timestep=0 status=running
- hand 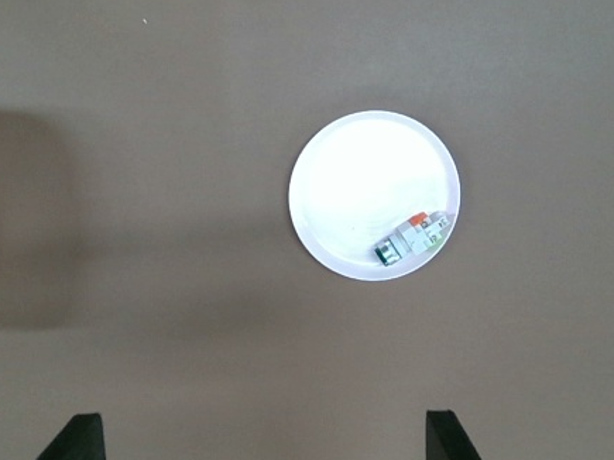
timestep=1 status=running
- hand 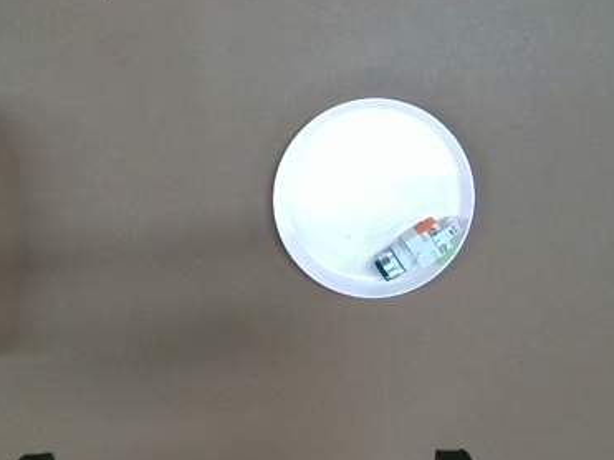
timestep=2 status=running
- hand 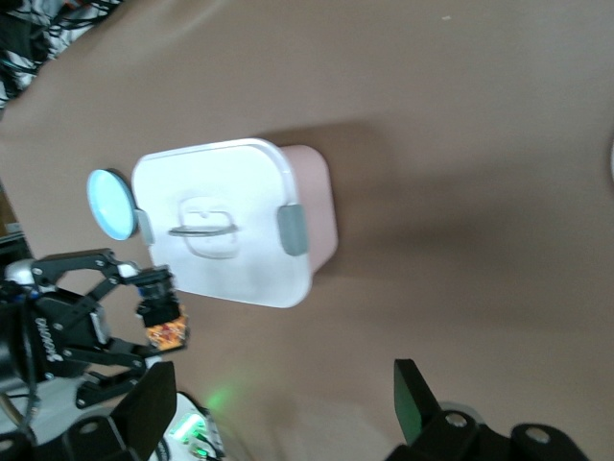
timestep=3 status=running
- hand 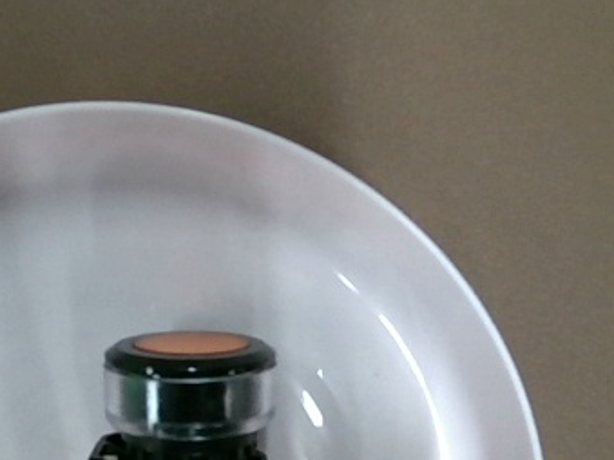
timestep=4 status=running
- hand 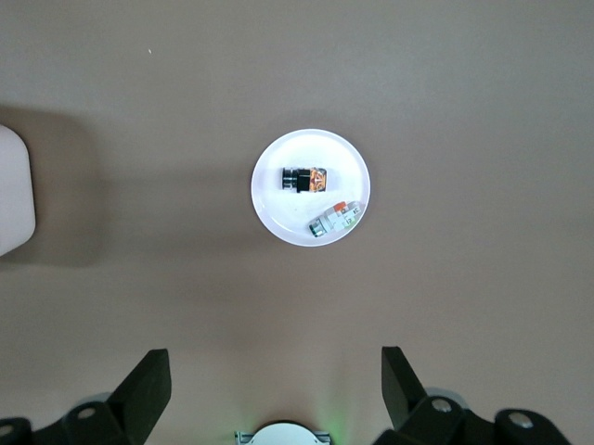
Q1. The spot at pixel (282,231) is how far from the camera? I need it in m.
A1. 0.58 m

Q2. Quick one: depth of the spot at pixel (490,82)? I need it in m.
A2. 0.53 m

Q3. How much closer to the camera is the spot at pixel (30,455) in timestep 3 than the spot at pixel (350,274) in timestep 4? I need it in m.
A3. 0.47 m

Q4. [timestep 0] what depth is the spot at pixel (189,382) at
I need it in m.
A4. 0.65 m

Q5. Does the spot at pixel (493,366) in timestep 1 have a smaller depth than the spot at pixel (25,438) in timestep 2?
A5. no

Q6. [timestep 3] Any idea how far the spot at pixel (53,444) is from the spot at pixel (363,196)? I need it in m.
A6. 0.09 m

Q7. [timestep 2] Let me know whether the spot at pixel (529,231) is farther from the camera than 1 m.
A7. no

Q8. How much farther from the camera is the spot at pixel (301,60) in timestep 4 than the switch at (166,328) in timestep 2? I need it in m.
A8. 0.19 m

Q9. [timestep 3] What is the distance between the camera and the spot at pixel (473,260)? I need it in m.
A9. 0.17 m

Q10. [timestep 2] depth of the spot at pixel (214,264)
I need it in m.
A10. 0.58 m

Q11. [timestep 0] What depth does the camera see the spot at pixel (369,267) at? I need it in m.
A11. 0.61 m

